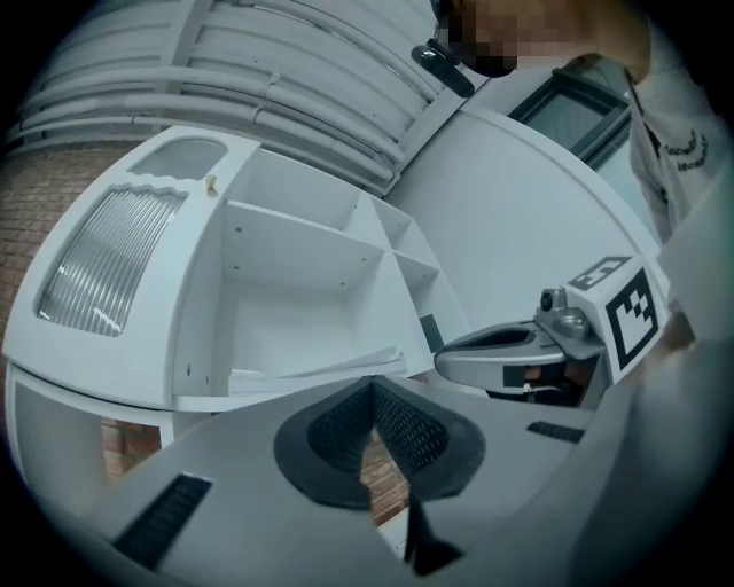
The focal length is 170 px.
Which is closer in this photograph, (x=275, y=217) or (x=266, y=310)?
(x=275, y=217)

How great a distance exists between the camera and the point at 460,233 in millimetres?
925

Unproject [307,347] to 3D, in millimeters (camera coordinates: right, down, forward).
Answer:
(-170, 154, 445)

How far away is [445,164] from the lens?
1.030 metres

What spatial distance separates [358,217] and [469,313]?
0.720 metres

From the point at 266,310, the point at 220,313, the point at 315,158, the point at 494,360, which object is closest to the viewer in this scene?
the point at 494,360

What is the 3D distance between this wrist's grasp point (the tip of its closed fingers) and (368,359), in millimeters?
150

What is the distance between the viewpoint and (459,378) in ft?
0.406

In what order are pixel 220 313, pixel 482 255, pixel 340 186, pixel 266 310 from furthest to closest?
1. pixel 482 255
2. pixel 340 186
3. pixel 266 310
4. pixel 220 313

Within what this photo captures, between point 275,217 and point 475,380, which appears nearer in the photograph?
point 475,380

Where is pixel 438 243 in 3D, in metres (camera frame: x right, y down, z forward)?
(0.428, -0.302, 1.038)

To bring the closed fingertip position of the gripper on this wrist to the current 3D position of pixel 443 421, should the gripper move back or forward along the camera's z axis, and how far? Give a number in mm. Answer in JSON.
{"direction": "back", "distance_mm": 55}

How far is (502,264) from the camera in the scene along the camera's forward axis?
72.8 centimetres

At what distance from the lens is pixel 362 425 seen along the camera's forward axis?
0.289ft

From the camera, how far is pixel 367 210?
1.893 ft

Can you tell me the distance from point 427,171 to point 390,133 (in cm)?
50.0

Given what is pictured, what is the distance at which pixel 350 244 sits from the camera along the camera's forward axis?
1.380 feet

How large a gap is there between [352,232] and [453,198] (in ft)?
2.539

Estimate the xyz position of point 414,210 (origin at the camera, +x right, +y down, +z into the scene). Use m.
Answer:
(0.329, -0.610, 1.222)

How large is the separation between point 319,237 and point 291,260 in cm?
10.1

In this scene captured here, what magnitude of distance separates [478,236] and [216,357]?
1.159 m

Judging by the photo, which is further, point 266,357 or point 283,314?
point 283,314

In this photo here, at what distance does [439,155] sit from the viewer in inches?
42.11

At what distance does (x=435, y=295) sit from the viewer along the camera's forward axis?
64.1 cm

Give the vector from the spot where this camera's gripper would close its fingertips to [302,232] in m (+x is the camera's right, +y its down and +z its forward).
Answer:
(-0.155, -0.181, 0.240)

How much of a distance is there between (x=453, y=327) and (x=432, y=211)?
0.861m

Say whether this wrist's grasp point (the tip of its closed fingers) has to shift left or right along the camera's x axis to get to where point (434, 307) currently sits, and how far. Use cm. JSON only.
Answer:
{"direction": "right", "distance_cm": 23.2}
